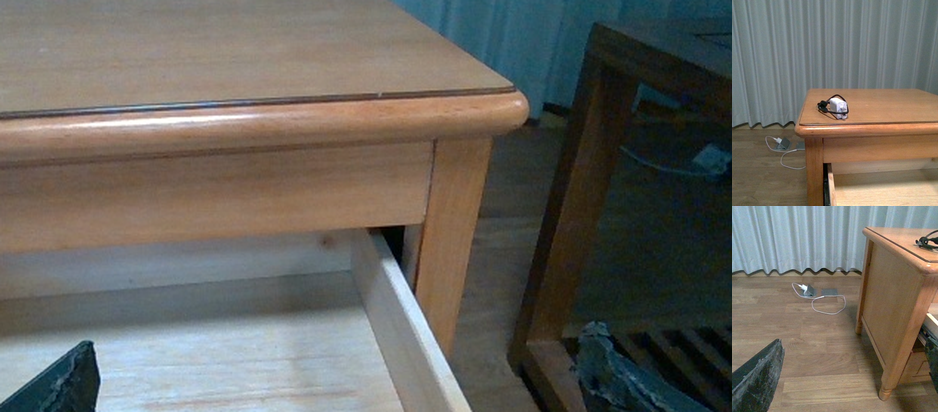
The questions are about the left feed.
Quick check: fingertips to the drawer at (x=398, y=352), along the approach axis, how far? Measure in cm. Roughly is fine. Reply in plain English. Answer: Ignoring sideways offset, the drawer at (x=398, y=352) is ahead of the fingertips along the gripper's pointing direction by 22 cm.
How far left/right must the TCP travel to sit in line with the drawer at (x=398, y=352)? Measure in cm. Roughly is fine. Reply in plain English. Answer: In the left-right direction, the drawer at (x=398, y=352) is displaced from the claw by 7 cm right.
